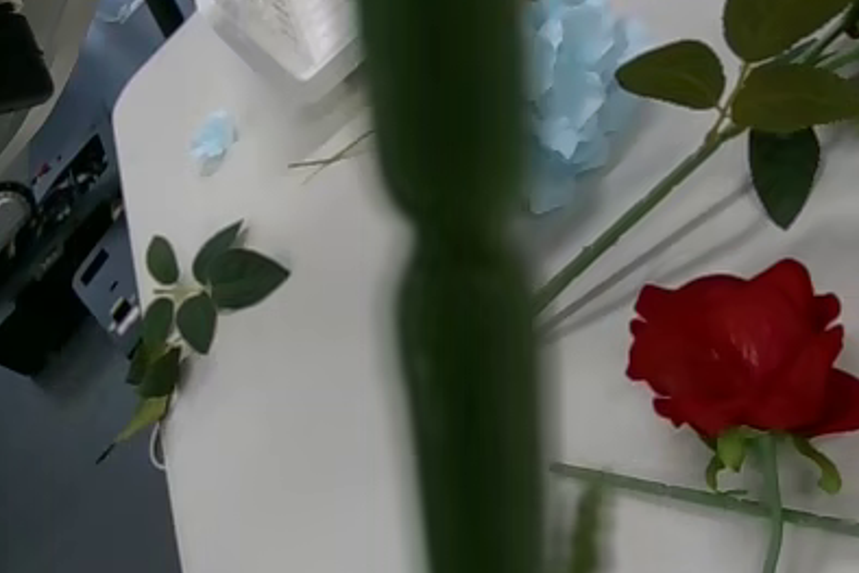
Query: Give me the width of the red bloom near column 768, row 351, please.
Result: 7.9 cm
